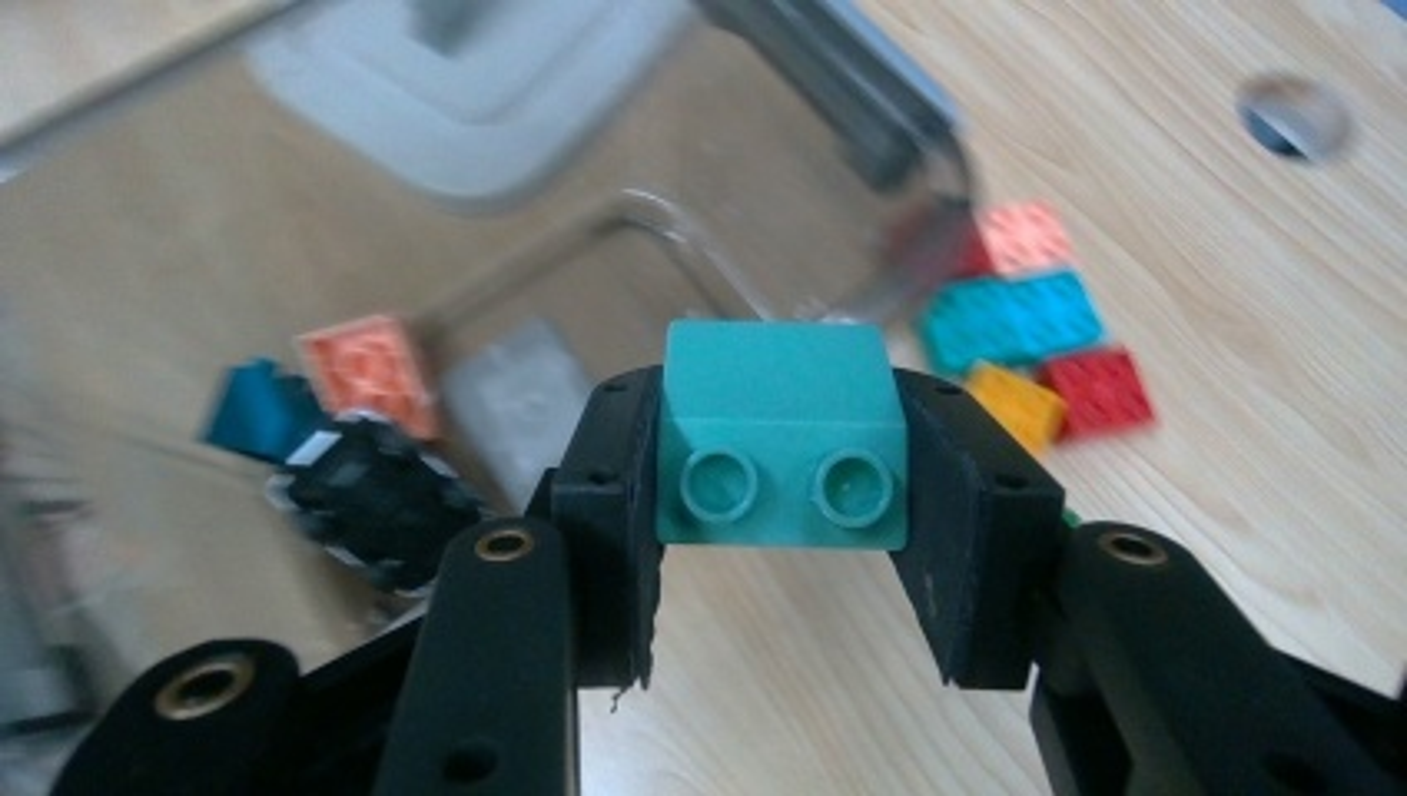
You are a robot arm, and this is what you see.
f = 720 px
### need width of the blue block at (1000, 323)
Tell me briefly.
Width-wise, the blue block at (1000, 323) comes in at 0.034 meters.

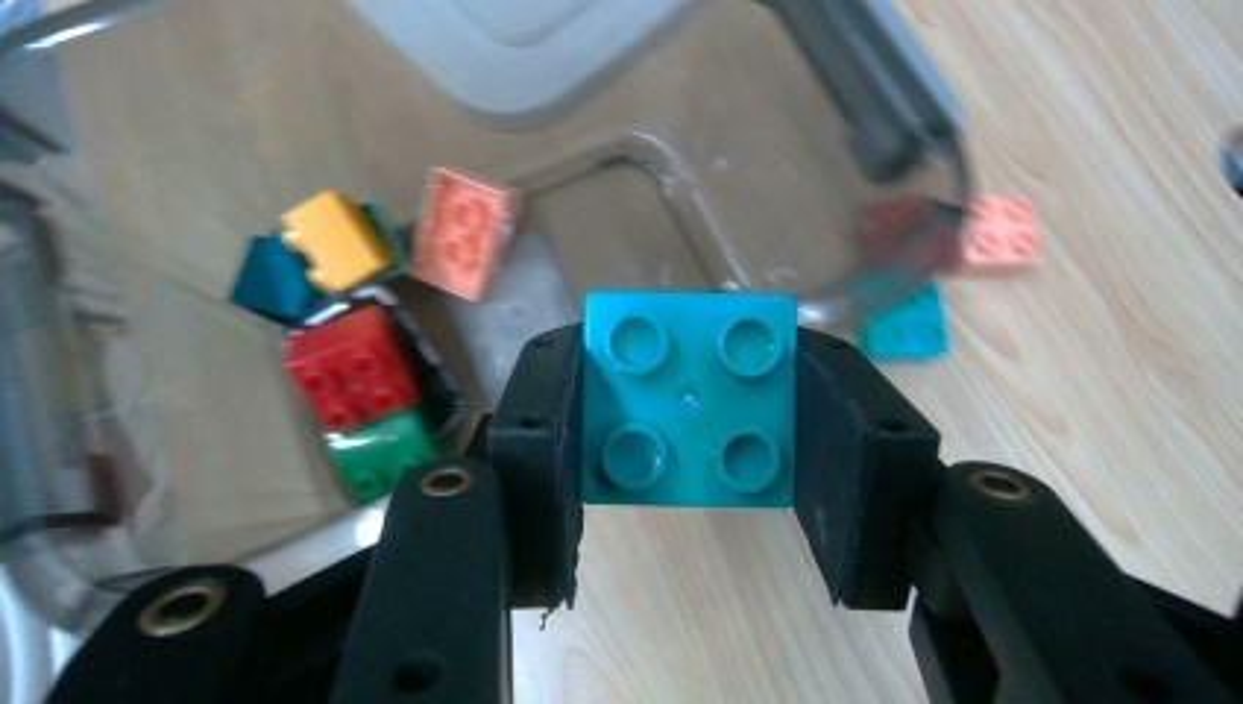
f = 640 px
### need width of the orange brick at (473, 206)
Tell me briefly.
Width-wise, the orange brick at (473, 206) comes in at 0.037 meters.

